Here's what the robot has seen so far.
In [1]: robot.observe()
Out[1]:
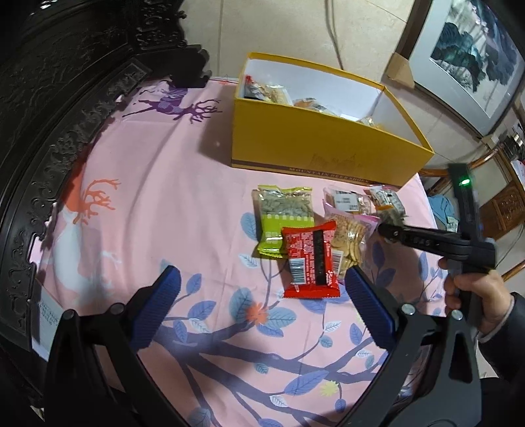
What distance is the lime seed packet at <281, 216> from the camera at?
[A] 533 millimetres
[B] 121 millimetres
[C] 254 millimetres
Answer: [C] 254 millimetres
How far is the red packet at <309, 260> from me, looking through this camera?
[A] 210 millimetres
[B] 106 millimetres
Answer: [A] 210 millimetres
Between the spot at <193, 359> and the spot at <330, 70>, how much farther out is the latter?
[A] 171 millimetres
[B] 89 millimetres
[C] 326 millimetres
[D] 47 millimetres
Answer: [A] 171 millimetres
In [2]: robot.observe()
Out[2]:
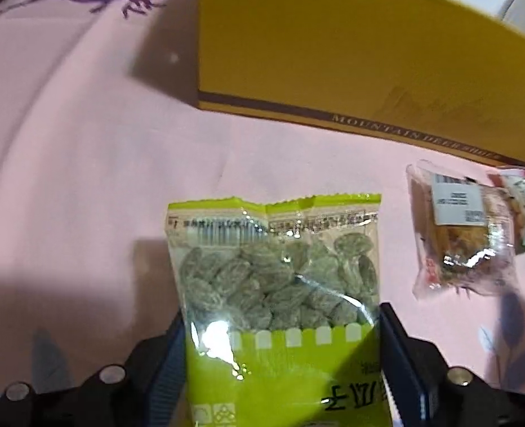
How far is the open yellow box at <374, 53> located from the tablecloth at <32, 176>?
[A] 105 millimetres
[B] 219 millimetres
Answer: [B] 219 millimetres
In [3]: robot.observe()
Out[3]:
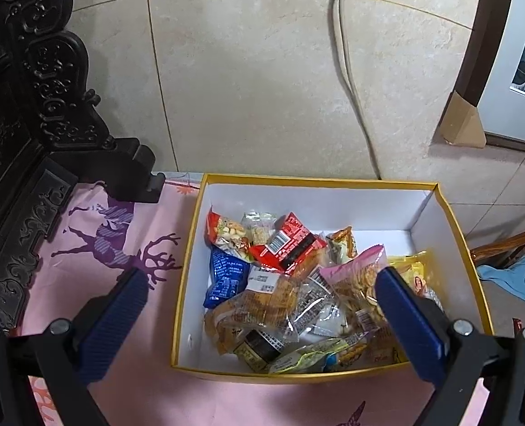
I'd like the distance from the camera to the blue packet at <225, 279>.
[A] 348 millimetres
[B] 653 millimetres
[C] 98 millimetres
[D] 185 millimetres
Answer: [A] 348 millimetres
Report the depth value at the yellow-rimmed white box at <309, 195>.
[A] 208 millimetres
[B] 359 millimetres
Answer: [B] 359 millimetres
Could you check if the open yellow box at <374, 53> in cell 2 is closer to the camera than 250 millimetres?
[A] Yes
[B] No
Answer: [A] Yes
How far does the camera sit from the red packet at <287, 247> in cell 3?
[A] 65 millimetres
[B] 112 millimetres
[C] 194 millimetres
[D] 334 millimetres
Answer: [D] 334 millimetres
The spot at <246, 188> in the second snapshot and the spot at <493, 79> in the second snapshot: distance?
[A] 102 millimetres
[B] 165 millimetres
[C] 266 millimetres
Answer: [B] 165 millimetres
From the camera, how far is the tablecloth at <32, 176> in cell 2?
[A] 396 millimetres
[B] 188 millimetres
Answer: [B] 188 millimetres
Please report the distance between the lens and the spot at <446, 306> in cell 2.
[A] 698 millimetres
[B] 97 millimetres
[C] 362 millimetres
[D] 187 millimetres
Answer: [D] 187 millimetres
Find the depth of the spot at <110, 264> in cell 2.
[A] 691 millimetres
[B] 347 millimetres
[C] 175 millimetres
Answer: [C] 175 millimetres
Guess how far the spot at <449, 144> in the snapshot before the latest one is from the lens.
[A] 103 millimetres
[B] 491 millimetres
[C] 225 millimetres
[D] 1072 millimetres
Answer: [C] 225 millimetres
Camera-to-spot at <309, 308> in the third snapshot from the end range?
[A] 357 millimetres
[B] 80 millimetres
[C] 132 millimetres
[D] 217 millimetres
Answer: [D] 217 millimetres
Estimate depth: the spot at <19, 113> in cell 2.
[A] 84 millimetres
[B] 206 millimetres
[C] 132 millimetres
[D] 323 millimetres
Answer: [B] 206 millimetres
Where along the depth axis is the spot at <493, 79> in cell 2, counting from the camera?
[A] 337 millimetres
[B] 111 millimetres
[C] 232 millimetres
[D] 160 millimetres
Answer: [D] 160 millimetres
